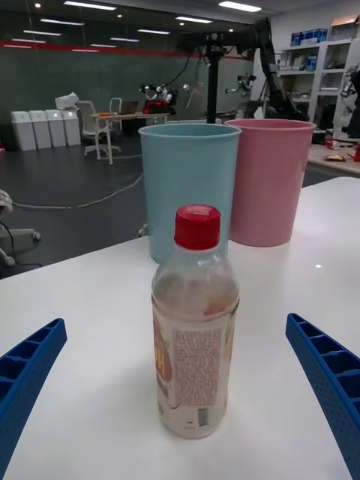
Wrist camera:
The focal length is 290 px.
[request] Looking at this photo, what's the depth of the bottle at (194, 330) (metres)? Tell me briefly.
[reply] 0.205 m, roughly.
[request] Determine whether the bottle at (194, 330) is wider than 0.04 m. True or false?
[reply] true
